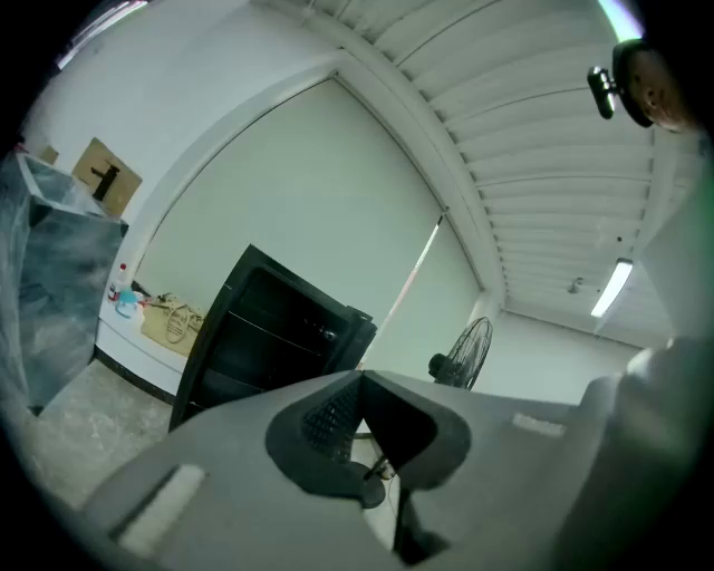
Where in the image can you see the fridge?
(268, 334)

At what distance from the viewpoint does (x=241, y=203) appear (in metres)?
0.754

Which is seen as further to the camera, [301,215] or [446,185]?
[446,185]

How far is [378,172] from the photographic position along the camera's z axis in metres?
1.153

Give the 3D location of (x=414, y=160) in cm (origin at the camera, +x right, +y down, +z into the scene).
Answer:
(51.7, -115.7, 129.3)

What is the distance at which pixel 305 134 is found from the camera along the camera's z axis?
836mm

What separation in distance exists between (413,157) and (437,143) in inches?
10.18

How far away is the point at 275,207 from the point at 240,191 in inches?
8.49

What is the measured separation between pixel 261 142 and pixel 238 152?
149mm

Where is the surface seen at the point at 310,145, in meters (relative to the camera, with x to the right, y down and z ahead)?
(-0.303, -0.899, 0.873)

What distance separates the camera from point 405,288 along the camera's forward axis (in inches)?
57.39

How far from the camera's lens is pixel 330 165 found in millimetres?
966

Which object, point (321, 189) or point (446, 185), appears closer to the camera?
point (321, 189)

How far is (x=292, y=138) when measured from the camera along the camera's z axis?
80.7 centimetres

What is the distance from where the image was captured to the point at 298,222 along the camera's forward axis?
0.938m

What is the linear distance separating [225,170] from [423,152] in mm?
1542

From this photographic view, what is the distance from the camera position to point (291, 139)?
80.5 centimetres
